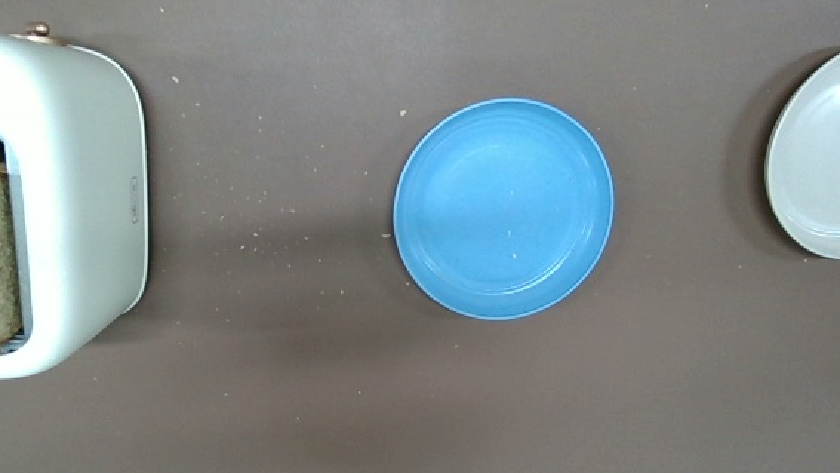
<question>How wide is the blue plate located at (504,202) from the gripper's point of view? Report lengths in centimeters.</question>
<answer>about 19.6 cm</answer>
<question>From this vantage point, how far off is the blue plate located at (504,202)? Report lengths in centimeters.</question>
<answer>about 52.5 cm</answer>
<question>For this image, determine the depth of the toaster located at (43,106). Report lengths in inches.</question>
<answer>about 13.5 in</answer>
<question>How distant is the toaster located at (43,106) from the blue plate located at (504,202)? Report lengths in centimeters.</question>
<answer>about 36.7 cm</answer>
